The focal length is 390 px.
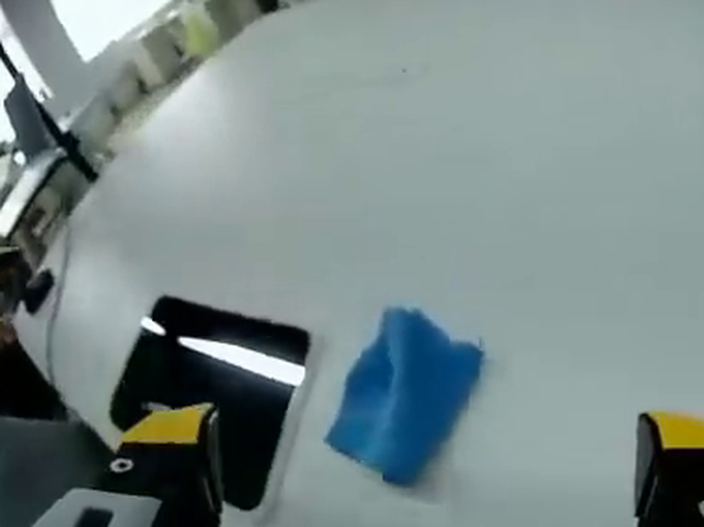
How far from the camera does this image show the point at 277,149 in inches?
20.00

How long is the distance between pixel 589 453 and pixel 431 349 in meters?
0.126

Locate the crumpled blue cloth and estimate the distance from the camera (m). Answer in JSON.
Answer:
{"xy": [405, 392], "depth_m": 0.227}

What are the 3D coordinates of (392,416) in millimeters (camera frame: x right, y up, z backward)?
(22, -90, -217)

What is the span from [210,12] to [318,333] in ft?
13.530

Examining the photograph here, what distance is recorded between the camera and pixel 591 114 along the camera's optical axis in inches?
13.60

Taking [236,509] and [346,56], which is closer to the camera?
[236,509]

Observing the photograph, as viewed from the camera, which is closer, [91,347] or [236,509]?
[236,509]

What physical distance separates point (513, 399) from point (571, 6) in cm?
68.4

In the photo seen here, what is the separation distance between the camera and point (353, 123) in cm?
47.9

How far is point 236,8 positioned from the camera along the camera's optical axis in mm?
3278

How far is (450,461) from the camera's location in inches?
8.77

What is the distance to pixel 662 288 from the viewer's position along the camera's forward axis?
223 mm

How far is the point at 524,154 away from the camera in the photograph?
346 mm

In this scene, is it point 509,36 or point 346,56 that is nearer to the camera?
point 509,36

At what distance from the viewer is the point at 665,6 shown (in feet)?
1.426

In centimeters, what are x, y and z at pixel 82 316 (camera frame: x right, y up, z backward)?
(-39.9, -8.2, -47.4)

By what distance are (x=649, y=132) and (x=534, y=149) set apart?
0.134 metres
